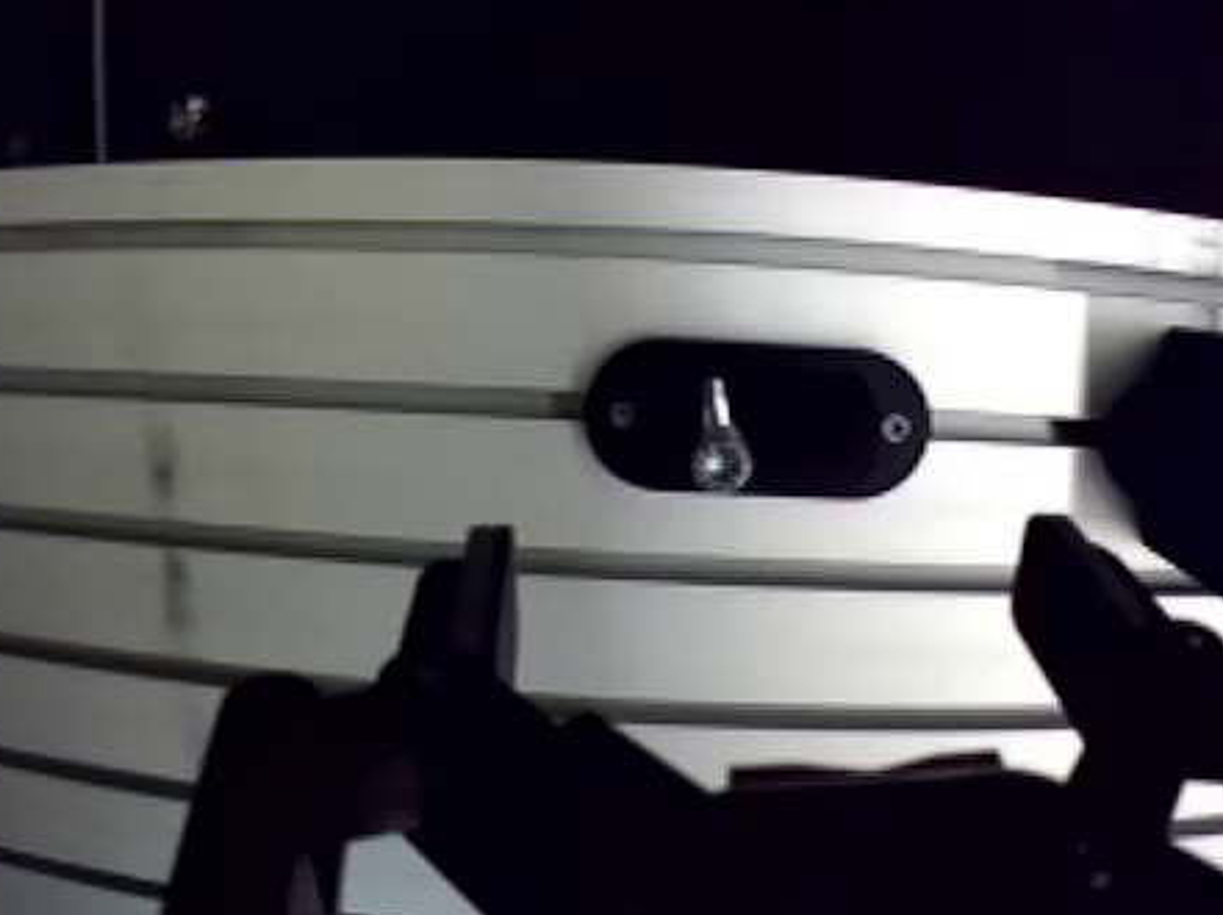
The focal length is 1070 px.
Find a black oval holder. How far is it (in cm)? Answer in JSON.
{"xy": [827, 400], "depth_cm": 30.7}
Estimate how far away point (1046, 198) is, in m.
0.306
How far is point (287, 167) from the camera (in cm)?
31.6
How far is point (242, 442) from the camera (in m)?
0.332
